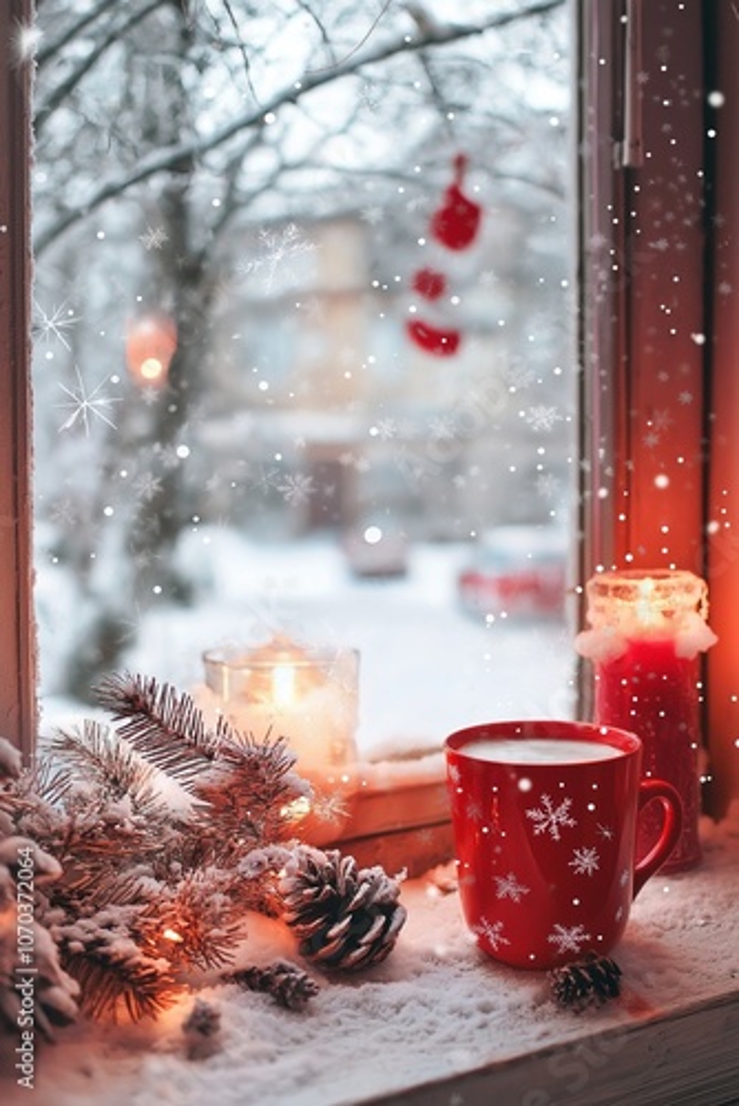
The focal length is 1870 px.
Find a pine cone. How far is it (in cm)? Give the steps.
Position in the image: (341, 910)
Endpoints: (288, 863), (388, 954)
Span in the image = √((388 - 288)² + (954 - 863)²) = 135 px
Physical span ≈ 6.5 cm
Depth = focal length · physical span / span in the image = 1870 · 6.5 / 135 = 90.0 cm
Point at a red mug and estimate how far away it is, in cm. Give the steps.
Position in the image: (552, 835)
Endpoints: (549, 967), (552, 722)
Span in the image = √((552 - 549)² + (967 - 722)²) = 245 px
Physical span ≈ 11.8 cm
Depth = focal length · physical span / span in the image = 1870 · 11.8 / 245 = 90.1 cm
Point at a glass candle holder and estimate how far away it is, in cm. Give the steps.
Position in the image: (653, 682)
Endpoints: (636, 569), (682, 868)
Span in the image = √((682 - 636)² + (868 - 569)²) = 303 px
Physical span ≈ 16.5 cm
Depth = focal length · physical span / span in the image = 1870 · 16.5 / 303 = 101.8 cm
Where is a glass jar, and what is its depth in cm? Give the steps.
Position in the image: (290, 697)
Endpoints: (204, 653), (355, 731)
Span in the image = √((355 - 204)² + (731 - 653)²) = 170 px
Physical span ≈ 9.1 cm
Depth = focal length · physical span / span in the image = 1870 · 9.1 / 170 = 100.1 cm
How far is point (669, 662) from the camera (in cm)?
102.0
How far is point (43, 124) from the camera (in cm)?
95.7
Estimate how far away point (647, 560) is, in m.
1.087
